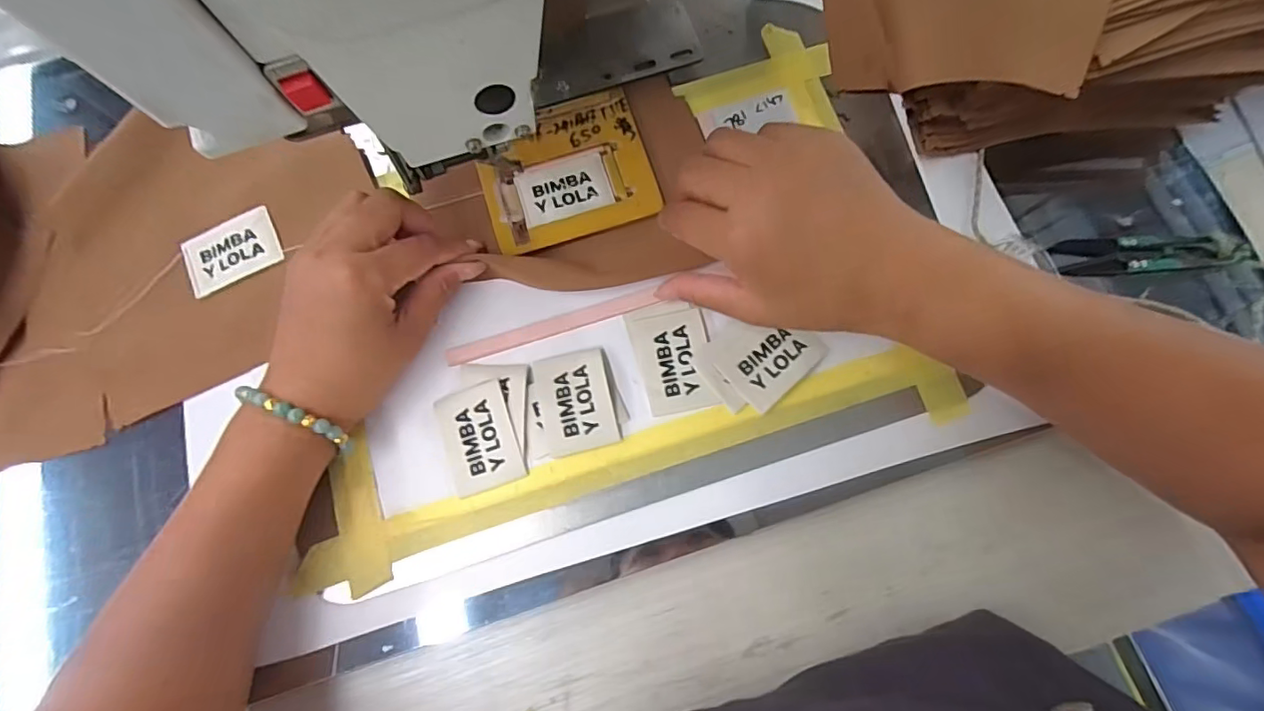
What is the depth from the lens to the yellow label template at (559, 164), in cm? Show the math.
Opposite edges: (484, 202), (646, 152)
Real size parallel to the image plane ~ 10.7 cm
Apparent size = sqrt((646 - 484)**2 + (202 - 152)**2) = 170 px
Focal length ~ 530 px
Distance from the camera = focal length * real size / apparent size = 530 * 10.7 / 170 = 33.4 cm
